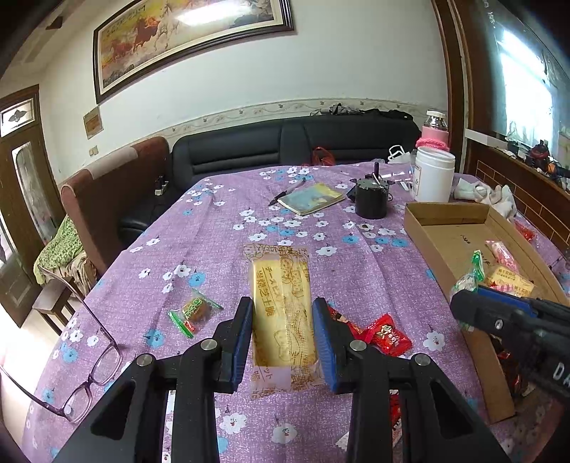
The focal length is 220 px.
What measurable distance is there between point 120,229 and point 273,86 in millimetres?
1391

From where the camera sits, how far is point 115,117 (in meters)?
1.346

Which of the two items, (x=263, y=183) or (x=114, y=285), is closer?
(x=114, y=285)

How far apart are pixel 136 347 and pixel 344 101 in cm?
170.5

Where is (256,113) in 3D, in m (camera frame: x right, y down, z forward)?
(-0.186, -0.970, 1.390)

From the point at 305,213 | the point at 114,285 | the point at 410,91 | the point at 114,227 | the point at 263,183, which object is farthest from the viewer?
the point at 410,91

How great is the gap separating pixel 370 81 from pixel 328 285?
1.656 m

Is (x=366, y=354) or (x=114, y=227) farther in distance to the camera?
(x=114, y=227)

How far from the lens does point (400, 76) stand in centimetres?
108.7

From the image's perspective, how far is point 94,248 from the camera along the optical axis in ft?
2.965

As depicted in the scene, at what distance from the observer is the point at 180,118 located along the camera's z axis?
1.412 m

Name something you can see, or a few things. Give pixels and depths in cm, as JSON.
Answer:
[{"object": "purple flowered tablecloth", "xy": [227, 242], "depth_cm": 32.8}, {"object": "black cylinder", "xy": [370, 199], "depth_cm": 32.5}, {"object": "long yellow biscuit packet", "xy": [281, 303], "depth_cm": 12.0}, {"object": "green-ended candy", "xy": [193, 312], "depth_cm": 20.5}, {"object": "white jar", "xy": [433, 175], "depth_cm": 31.5}, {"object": "pink-sleeved bottle", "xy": [433, 134], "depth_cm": 35.4}]

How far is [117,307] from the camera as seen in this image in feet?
0.743

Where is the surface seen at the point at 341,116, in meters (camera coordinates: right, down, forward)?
(0.401, -0.867, 1.244)

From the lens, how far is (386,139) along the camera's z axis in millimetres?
1211

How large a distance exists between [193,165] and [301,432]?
5.180 feet

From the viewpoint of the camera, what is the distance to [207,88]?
127.7 centimetres

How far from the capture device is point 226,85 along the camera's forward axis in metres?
1.266
